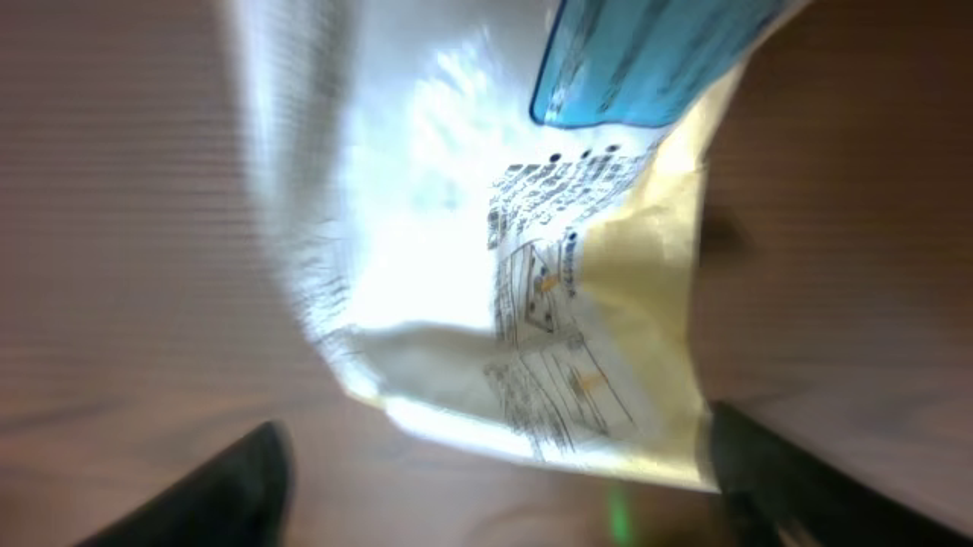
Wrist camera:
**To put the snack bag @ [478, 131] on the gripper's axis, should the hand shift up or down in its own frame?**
It's up in the gripper's frame.

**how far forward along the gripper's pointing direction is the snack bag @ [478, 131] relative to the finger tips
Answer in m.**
About 0.066 m along the axis.

